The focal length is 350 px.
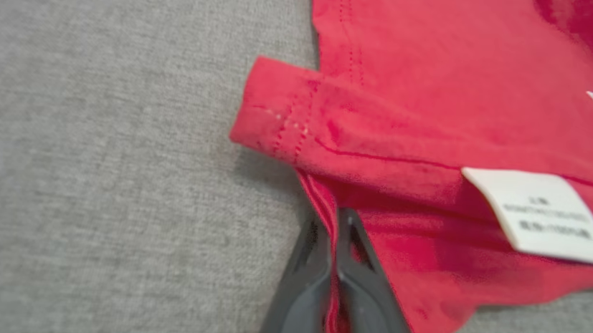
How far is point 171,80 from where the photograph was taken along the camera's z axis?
0.110 meters

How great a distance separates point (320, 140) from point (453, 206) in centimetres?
4.1

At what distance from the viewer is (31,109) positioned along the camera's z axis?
0.096m

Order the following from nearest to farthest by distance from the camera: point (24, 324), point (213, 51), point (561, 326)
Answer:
point (24, 324), point (561, 326), point (213, 51)

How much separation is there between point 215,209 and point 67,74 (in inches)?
2.26

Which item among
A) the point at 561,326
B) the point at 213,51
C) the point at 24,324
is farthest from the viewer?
the point at 213,51

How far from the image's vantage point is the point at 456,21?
17.3 centimetres

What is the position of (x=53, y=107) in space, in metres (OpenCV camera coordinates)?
(-0.062, -0.015, 0.098)

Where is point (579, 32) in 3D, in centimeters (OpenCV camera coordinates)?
(17.6, -8.4, 19.9)

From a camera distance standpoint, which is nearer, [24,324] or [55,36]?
[24,324]

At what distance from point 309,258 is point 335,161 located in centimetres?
2.5

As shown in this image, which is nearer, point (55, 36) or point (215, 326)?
point (215, 326)

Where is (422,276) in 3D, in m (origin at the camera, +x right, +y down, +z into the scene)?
(0.033, 0.029, 0.091)

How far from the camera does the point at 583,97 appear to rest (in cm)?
15.8

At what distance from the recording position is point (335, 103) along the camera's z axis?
100 mm

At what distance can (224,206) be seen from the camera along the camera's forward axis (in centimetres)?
9.2

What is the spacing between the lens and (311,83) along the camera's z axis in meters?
0.099

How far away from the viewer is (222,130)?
10.4 centimetres

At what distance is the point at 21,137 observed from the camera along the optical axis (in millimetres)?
92

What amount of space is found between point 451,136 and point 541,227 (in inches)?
1.69

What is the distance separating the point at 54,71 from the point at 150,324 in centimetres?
7.5

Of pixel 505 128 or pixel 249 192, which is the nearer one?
pixel 249 192

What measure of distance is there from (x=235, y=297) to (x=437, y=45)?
0.441ft
